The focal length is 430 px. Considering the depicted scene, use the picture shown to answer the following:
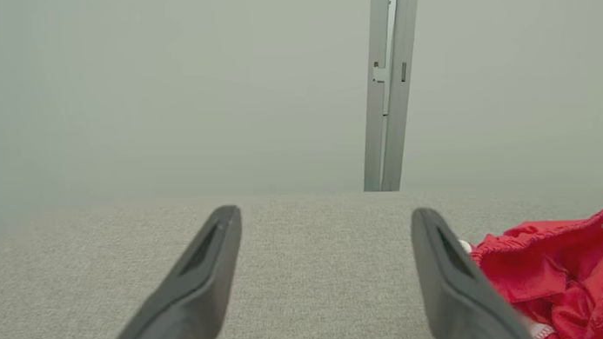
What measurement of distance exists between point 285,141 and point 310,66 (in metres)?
0.151

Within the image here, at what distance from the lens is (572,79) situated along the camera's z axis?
812 mm

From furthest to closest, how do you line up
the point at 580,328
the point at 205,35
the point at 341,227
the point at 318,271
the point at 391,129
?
the point at 391,129 → the point at 205,35 → the point at 341,227 → the point at 318,271 → the point at 580,328

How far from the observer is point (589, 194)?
1.781 feet

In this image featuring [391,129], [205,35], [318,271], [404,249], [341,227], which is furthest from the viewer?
[391,129]

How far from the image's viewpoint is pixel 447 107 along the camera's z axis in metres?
0.829

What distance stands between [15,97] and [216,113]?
0.384 meters

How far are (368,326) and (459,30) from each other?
25.40 inches

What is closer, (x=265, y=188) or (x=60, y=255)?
(x=60, y=255)

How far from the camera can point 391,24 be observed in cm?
78.4

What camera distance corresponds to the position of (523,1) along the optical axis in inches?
30.01

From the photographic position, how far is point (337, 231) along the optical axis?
17.59 inches

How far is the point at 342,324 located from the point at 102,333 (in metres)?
0.182

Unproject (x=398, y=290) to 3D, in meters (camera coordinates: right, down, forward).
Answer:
(0.082, 0.101, 0.346)

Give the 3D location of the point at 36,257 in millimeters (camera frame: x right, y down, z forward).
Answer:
(-270, 90, 428)

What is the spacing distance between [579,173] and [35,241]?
0.984m

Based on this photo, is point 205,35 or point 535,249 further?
point 205,35

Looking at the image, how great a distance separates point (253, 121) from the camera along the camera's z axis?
0.838 metres

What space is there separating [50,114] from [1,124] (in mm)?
104

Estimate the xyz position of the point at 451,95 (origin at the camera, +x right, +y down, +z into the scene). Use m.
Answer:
(0.289, -0.144, 0.822)

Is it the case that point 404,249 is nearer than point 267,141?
Yes

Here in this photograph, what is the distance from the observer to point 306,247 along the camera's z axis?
1.364 ft

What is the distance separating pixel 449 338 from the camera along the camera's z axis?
8.2cm
